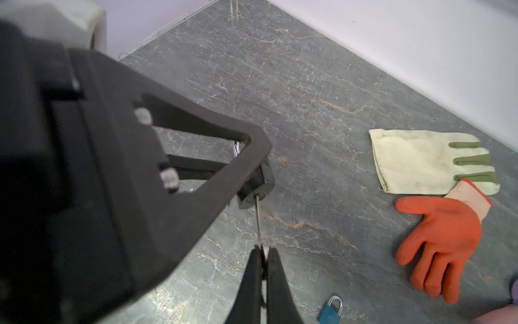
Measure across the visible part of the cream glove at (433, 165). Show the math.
Actual size ≈ 13.8 cm
Edges: (433, 195), (435, 131)
Apparent size = √((435 - 433)² + (195 - 131)²) = 64 px
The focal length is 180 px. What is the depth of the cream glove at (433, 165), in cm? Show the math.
Depth = focal length × actual size / apparent size = 180 × 13.8 / 64 = 38.8 cm
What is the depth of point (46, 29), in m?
0.077
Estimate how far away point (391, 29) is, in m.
0.437
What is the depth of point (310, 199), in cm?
32.5
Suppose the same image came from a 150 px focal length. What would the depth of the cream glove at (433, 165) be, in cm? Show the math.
Depth = focal length × actual size / apparent size = 150 × 13.8 / 64 = 32.3 cm
